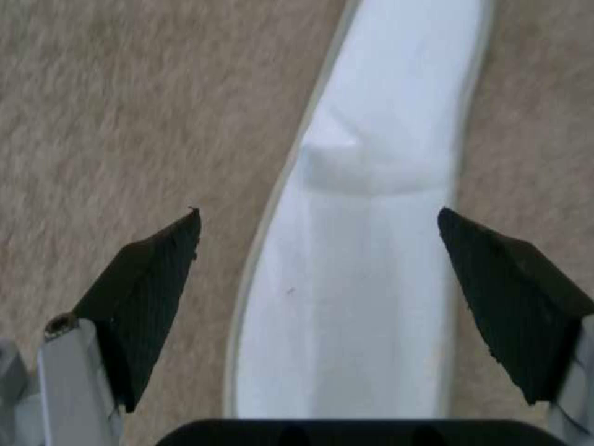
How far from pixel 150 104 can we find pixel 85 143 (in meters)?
0.042

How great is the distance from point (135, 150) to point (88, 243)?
0.156ft

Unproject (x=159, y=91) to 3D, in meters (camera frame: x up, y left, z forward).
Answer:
(0.061, 0.086, 0.186)

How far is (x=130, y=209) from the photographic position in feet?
0.562

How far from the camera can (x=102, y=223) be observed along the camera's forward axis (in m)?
0.170

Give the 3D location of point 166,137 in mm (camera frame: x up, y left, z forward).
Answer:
(39, 79, 180)

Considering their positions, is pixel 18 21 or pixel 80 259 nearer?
pixel 80 259

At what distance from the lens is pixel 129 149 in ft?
0.587

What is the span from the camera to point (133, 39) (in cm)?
19.5

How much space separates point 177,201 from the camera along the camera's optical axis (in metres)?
0.173

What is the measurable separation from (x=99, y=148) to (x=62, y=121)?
2.9 cm

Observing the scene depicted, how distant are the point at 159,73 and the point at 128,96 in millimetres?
22

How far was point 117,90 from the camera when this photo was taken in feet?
0.615

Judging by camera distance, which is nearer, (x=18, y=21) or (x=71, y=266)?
(x=71, y=266)

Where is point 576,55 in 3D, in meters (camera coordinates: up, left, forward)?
(0.079, -0.176, 0.187)

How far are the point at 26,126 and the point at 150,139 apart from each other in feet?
0.260

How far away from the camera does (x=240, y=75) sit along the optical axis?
0.188m

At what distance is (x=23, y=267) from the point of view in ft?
0.546

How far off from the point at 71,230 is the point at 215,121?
3.69 inches

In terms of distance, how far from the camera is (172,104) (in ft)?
0.604
